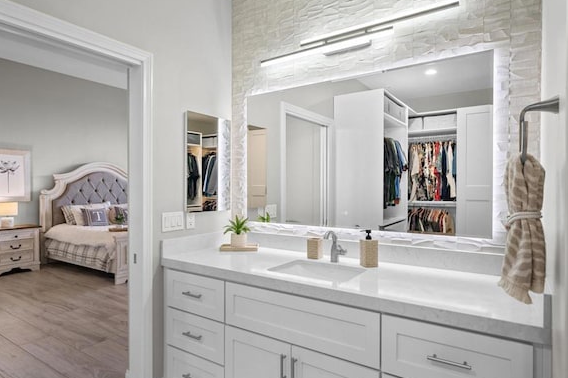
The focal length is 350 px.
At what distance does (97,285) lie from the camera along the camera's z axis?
4535 millimetres

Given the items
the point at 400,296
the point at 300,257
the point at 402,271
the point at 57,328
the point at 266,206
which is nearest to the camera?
the point at 400,296

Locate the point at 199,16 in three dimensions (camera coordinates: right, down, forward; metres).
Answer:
(-0.55, -1.13, 2.30)

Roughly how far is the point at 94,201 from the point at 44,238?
997 mm

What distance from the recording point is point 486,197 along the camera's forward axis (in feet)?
5.51

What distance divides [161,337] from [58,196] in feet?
16.1

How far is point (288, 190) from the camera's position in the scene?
2.38m

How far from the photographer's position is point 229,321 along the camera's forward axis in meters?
1.74

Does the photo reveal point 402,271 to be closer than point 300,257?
Yes

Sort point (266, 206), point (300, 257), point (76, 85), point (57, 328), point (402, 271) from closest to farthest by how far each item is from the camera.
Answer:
point (402, 271)
point (300, 257)
point (266, 206)
point (57, 328)
point (76, 85)

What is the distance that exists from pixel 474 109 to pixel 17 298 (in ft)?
16.1

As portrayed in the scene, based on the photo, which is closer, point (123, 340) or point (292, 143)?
point (292, 143)

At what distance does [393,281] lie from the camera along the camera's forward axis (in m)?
1.53

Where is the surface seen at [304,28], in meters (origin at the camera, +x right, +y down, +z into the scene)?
(0.13, -1.02, 2.23)

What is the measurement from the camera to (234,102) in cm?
257

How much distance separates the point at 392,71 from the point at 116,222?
5.33m

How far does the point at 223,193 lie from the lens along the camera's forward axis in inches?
98.9

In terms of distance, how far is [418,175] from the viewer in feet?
6.20

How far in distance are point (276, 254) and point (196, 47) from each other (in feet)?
4.71

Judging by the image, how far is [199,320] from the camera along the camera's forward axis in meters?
1.86

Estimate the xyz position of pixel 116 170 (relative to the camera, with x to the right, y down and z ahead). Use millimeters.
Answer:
(-3193, -351, 6660)

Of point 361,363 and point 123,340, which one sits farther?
point 123,340

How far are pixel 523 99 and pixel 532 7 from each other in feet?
1.30
